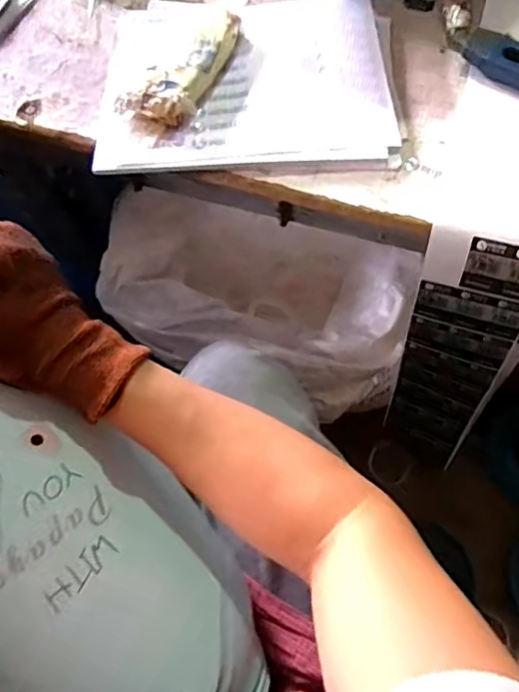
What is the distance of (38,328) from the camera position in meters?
0.348

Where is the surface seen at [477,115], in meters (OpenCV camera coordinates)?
(0.205, -0.216, 0.503)

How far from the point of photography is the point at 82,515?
37.1 cm

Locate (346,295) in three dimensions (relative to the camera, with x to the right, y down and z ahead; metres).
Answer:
(0.108, -0.064, 0.694)

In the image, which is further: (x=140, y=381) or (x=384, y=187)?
(x=384, y=187)

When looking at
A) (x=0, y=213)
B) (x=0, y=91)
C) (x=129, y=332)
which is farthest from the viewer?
(x=0, y=213)

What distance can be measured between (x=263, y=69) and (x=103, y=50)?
0.559 feet

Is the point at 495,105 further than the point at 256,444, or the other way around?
the point at 495,105

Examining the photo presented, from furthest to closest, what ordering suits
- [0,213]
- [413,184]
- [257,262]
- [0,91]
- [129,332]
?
[257,262] > [0,213] > [129,332] > [0,91] > [413,184]

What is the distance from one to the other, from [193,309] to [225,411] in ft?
1.017

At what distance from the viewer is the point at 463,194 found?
0.471 metres

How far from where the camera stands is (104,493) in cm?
38.3

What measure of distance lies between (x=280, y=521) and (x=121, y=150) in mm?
340

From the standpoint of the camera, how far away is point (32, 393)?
1.214 feet

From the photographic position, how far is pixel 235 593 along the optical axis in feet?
1.410

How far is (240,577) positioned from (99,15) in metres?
0.545

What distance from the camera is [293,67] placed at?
52.4 centimetres

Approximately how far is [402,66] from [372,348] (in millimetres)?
299

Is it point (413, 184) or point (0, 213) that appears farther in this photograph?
point (0, 213)

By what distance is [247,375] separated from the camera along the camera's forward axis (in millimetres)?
514

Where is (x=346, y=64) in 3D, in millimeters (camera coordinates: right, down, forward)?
(84, -269, 523)

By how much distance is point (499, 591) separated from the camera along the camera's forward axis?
2.771 ft

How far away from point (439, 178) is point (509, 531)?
0.593 m
